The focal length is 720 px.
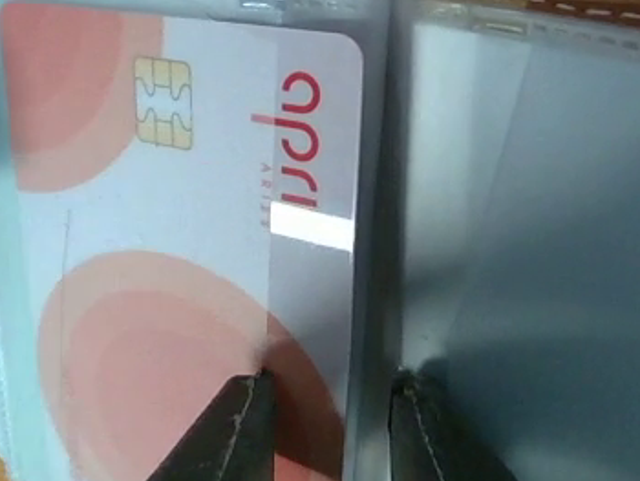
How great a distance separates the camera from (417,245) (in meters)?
0.085

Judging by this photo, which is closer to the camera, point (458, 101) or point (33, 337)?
point (458, 101)

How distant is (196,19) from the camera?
82 mm

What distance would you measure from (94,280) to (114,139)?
23 mm

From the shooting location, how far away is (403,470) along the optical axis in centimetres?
8.6

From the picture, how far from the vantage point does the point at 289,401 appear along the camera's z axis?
9.6cm

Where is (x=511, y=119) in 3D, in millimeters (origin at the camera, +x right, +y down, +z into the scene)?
(20, -13, 74)

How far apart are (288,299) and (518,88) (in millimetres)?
37

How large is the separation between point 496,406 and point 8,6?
0.270 feet

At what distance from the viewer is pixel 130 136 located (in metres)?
0.092

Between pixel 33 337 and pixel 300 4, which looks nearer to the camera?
pixel 300 4

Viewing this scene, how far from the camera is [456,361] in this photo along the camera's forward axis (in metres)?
0.089

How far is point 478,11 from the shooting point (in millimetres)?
73

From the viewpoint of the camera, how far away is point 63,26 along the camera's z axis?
9.1 cm

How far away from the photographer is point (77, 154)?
98mm

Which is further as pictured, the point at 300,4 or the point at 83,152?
the point at 83,152

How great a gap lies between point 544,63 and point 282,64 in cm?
2.8

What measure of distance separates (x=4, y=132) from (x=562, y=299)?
8.0 centimetres

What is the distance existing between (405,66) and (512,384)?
0.039m

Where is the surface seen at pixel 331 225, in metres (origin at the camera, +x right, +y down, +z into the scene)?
(0.001, -0.002, 0.083)

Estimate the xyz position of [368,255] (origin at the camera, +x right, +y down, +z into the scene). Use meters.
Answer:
(0.006, 0.002, 0.087)
